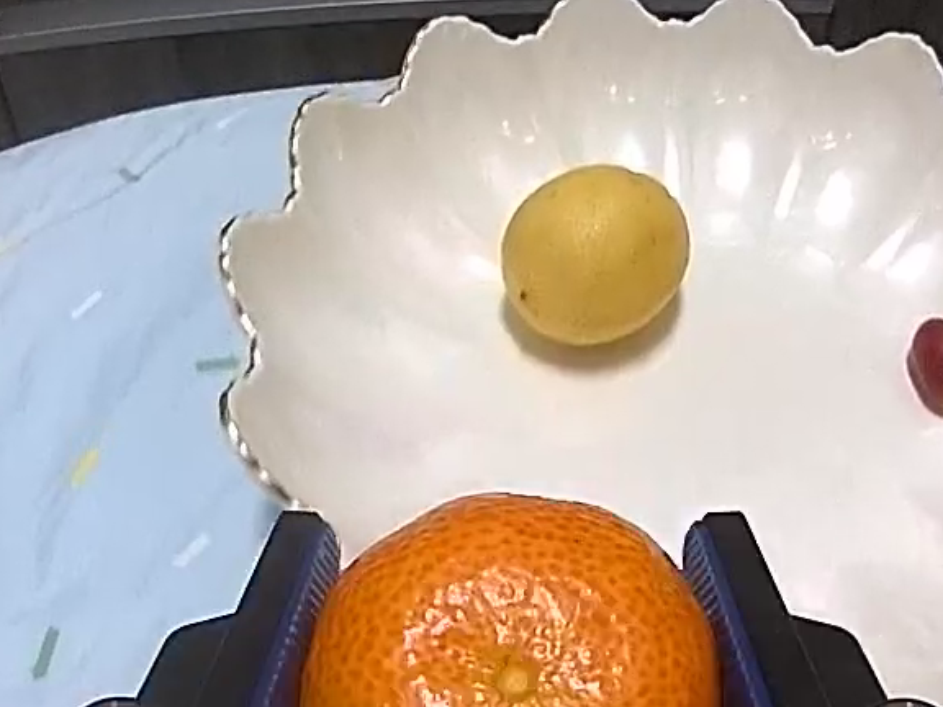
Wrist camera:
If the image is split into two equal columns numbered 0 and 1 from the right, which holds the white scalloped bowl seen at <852, 207>, column 0 or column 1? Column 0
If I push the white scalloped bowl seen at <852, 207> from its right side, will it move toward the centre or away from the centre of the photo? Toward the centre
